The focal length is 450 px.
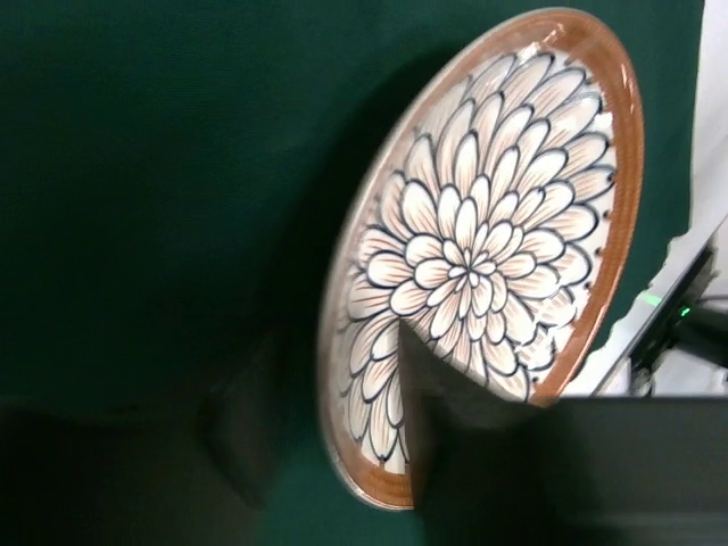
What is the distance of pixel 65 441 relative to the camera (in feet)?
0.13

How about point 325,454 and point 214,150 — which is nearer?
point 214,150

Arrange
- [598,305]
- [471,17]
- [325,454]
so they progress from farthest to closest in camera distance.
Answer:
[598,305] → [325,454] → [471,17]

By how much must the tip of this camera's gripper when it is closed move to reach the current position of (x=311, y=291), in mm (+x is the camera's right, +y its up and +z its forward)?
(-10, 12, 10)

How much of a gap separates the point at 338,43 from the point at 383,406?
0.457 feet

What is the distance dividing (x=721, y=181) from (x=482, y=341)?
41.2cm

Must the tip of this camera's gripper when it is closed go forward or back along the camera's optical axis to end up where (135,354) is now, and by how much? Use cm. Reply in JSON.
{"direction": "back", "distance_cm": 2.3}

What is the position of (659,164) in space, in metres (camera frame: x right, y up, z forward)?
(0.217, 0.081, 0.315)

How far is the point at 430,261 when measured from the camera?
0.616ft

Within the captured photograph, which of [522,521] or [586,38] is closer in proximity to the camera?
[522,521]

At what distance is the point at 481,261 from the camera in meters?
0.21

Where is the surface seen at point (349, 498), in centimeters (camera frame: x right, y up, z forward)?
(-0.3, -10.9, 21.8)

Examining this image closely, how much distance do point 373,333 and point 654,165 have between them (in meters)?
0.26

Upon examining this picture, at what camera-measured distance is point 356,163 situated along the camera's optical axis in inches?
6.00

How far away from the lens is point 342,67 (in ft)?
0.45

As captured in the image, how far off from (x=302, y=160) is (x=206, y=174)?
0.03m

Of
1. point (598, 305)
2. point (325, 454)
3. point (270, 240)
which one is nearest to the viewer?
point (270, 240)

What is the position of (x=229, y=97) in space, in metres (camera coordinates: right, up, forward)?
(-0.034, 0.048, 0.118)

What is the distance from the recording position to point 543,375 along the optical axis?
10.04 inches

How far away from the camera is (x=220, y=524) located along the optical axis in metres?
0.08

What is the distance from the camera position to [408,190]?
163mm

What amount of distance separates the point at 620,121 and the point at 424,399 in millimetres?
192

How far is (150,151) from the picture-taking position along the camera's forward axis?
0.364 ft

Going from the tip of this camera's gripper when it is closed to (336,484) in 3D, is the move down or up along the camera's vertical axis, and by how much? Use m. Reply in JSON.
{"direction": "down", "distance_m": 0.080}

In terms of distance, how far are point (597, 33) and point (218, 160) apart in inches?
5.69

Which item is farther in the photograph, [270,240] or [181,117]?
[270,240]

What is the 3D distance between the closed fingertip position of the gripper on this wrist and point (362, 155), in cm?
5.9
